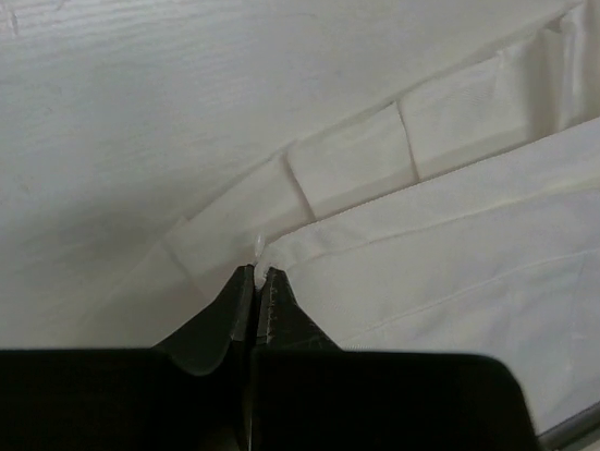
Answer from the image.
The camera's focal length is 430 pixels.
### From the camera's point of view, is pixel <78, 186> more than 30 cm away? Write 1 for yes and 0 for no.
0

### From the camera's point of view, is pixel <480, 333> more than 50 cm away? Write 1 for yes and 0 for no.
0

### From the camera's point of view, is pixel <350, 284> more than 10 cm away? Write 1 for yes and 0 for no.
1

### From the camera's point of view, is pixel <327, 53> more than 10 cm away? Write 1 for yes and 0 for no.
1

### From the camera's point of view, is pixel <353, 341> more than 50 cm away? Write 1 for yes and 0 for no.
0

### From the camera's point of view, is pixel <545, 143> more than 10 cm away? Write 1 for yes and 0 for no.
1

